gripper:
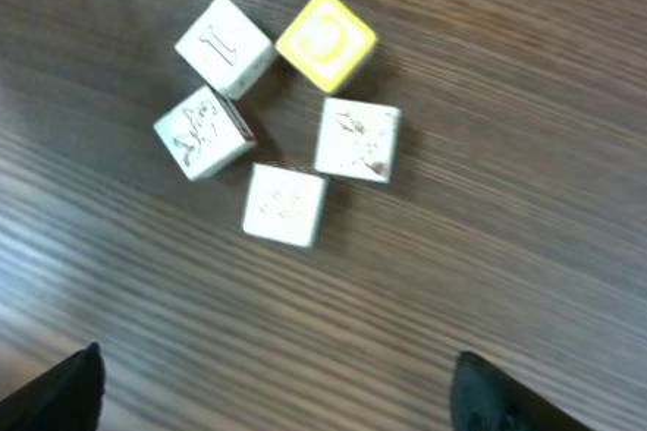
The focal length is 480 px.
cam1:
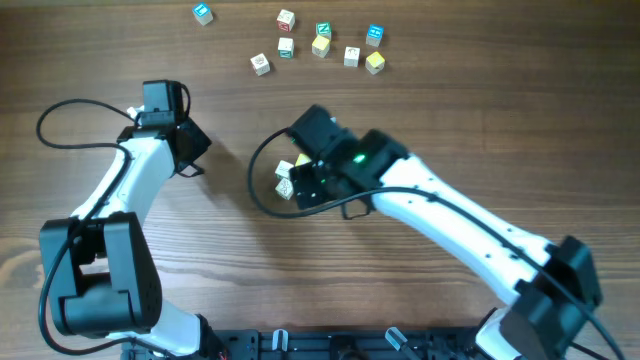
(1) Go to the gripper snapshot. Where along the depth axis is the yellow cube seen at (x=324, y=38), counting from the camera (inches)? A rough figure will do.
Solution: about 7 inches
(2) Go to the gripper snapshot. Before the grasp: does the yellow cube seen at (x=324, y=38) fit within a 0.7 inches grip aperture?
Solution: no
